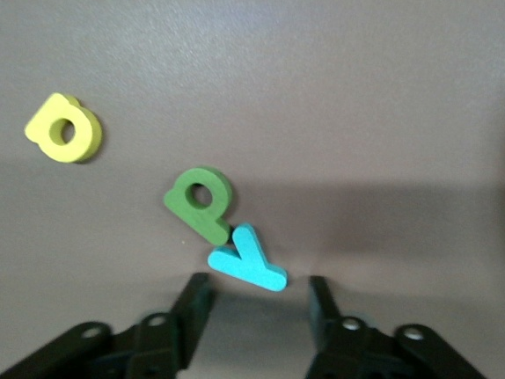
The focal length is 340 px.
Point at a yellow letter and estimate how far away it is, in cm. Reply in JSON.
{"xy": [62, 110], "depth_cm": 13.9}
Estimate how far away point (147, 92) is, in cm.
14.5
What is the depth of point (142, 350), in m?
0.10
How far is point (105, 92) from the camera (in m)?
0.15
